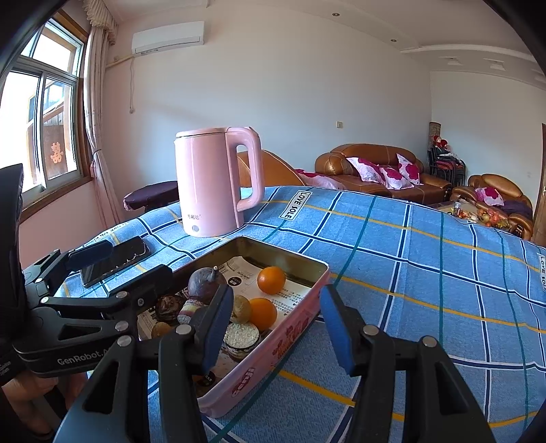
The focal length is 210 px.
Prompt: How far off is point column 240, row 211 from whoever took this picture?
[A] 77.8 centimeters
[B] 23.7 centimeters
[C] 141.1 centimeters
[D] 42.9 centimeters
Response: [D] 42.9 centimeters

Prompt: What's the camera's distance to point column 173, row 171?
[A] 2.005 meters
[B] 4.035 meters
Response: [A] 2.005 meters

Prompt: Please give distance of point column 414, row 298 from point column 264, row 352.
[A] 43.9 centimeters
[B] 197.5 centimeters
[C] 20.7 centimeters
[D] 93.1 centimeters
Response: [C] 20.7 centimeters

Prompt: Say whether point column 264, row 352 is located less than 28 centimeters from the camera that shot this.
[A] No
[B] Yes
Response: [B] Yes

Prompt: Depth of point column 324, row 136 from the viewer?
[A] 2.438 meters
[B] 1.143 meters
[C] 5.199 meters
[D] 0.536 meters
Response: [A] 2.438 meters

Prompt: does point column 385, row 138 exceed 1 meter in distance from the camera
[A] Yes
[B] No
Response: [A] Yes

